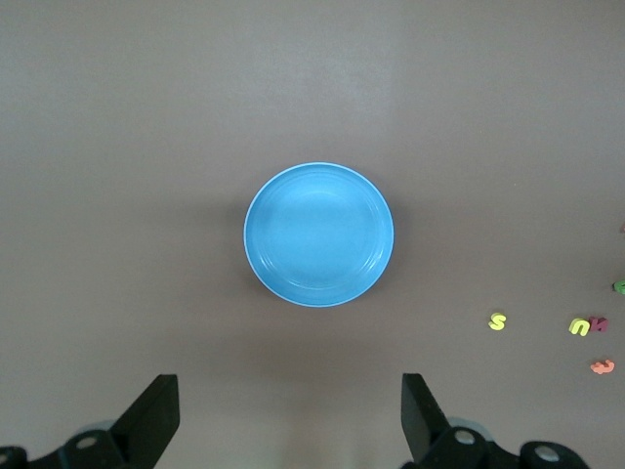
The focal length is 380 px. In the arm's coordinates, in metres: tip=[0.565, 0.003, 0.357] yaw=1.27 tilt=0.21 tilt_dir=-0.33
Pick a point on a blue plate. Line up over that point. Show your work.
Blue plate: pixel (317, 232)
Spot straight below the gripper: (308, 207)
Gap right in the image ≈ 0.012 m
Gap up in the image ≈ -0.034 m
Image right, in the arm's axes = (cos(yaw), sin(yaw)) = (cos(1.27), sin(1.27)) = (0.296, 0.955)
Image up, in the arm's axes = (-sin(yaw), cos(yaw)) = (-0.955, 0.296)
Move = gap right × image right + gap up × image up = 0.012 × (0.296, 0.955) + (-0.034) × (-0.955, 0.296) = (0.036, 0.001) m
New position = tip + move = (0.565, 0.003) + (0.036, 0.001) = (0.601, 0.004) m
Length of the move = √(0.036² + 0.001²) = 0.036 m
Already lined up (within 0.02 m)? 0.036 ≥ 0.02, so no
